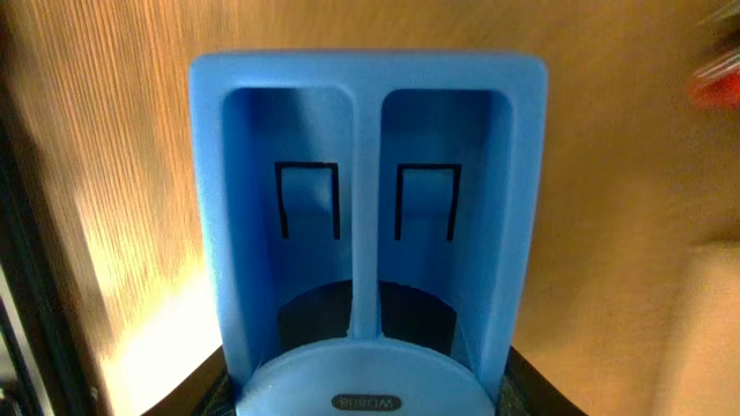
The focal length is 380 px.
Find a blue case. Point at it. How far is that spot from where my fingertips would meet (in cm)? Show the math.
Where the fingertips would meet: at (365, 344), depth ≈ 9.5 cm
Blue case: at (368, 150), depth ≈ 5.8 cm
Ahead = object depth - fingertip depth = 5.8 - 9.5 = -3.7 cm
Right of the fingertips ≈ 0.0 cm
Down from the fingertips ≈ -4.3 cm
Distance = √(ahead² + right² + down²) = √((-3.7)² + 0.0² + (-4.3)²) = 5.7 cm
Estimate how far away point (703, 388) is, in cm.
15.1
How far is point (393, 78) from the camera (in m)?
0.056
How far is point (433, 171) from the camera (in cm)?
7.0
